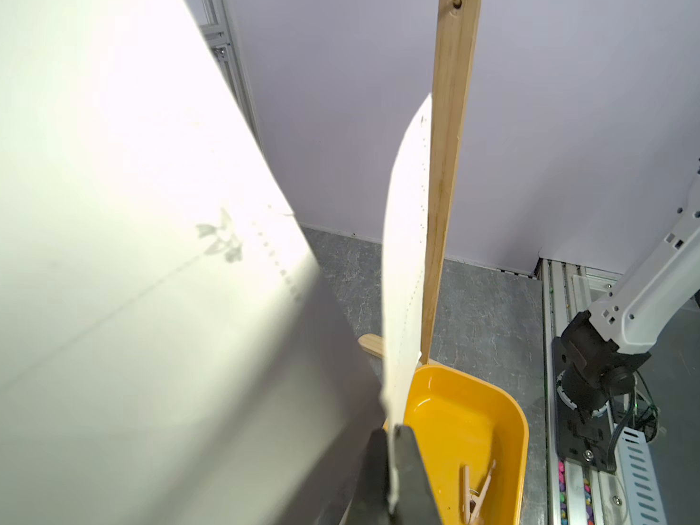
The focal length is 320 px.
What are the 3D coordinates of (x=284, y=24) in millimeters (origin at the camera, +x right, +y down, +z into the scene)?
(-120, -423, 631)

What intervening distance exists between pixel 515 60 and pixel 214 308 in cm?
62.4

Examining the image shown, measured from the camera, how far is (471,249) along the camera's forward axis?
73.3 cm

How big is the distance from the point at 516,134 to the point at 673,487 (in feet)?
1.775

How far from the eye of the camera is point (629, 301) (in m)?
0.313

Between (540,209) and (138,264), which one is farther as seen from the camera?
(540,209)

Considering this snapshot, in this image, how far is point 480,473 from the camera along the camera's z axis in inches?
15.47

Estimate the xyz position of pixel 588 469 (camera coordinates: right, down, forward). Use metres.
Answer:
(0.314, 0.255, 0.385)

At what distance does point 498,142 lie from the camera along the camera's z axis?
586mm

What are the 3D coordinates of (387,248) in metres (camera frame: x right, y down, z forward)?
(0.009, -0.003, 0.078)

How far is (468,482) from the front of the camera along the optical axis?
1.233ft

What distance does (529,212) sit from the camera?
0.637m

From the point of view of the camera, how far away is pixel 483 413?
17.10 inches

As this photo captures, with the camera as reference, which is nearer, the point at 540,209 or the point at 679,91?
the point at 679,91

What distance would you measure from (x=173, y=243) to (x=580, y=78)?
65.2 centimetres

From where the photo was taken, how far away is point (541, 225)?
2.110 feet

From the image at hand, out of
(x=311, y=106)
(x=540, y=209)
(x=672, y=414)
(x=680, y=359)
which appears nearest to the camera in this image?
(x=672, y=414)

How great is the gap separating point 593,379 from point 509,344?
0.539 ft

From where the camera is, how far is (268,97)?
0.731 metres

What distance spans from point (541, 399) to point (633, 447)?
121 millimetres

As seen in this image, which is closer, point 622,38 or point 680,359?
point 622,38

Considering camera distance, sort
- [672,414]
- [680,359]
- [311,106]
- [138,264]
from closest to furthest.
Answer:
[138,264], [672,414], [680,359], [311,106]

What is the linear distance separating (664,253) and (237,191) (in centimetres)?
39.6
